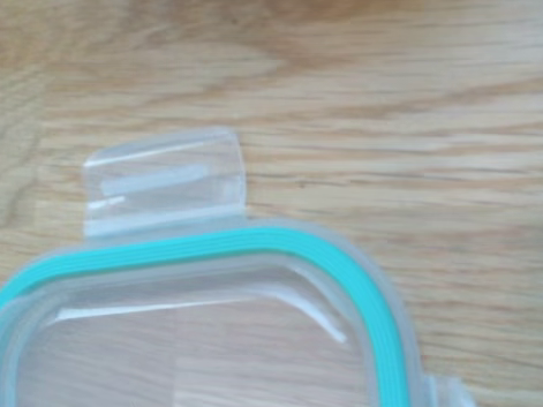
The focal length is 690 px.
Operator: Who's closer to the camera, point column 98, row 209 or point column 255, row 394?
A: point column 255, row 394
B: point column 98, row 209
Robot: A
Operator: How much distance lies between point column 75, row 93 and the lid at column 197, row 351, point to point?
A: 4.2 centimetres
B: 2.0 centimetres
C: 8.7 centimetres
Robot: C
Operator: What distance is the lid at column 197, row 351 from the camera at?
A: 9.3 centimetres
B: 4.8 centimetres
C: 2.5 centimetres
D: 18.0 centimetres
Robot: D
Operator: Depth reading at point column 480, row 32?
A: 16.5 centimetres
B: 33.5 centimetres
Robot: A
